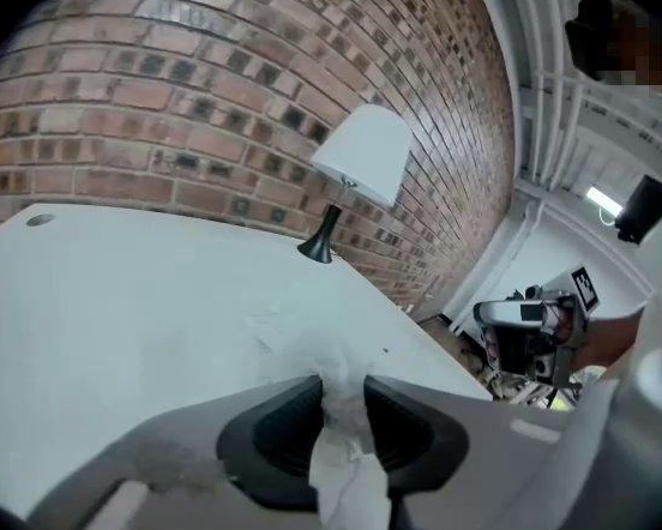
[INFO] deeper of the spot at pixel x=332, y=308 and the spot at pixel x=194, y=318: spot at pixel x=332, y=308
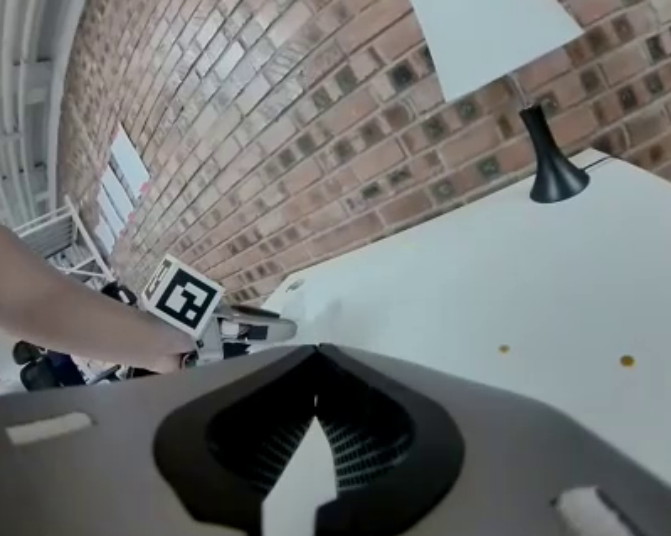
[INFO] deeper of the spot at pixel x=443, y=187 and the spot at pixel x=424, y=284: spot at pixel x=443, y=187
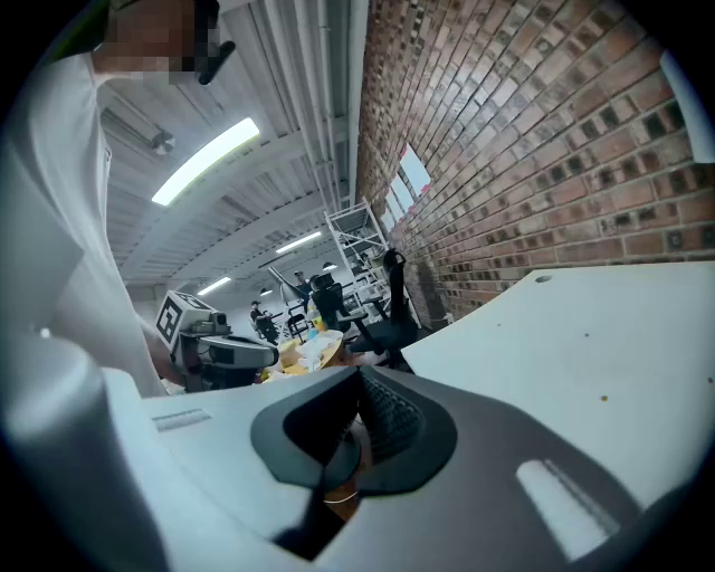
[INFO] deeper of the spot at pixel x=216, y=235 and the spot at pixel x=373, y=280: spot at pixel x=216, y=235
